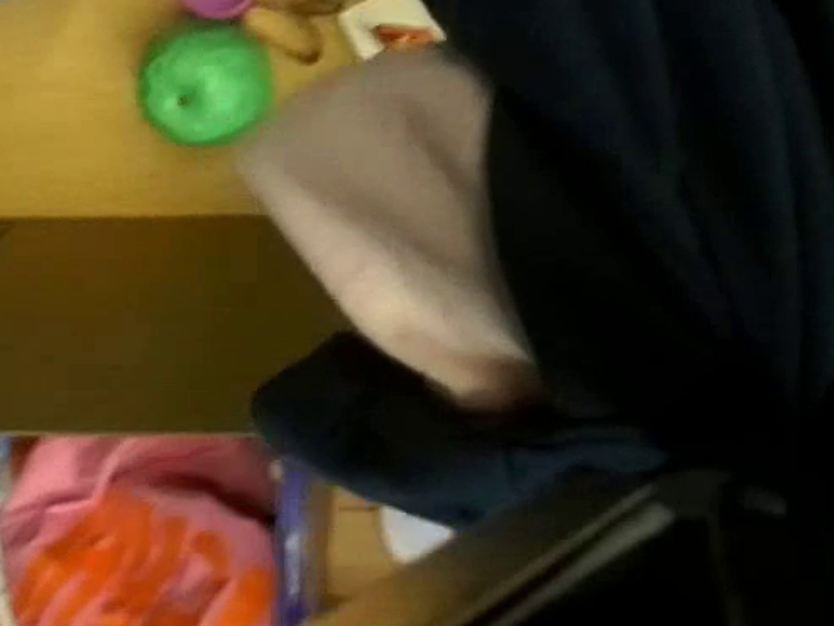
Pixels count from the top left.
Q: How far should the jaws open to grab the green ball (cm)? Leave out the unit.
A: 7.5
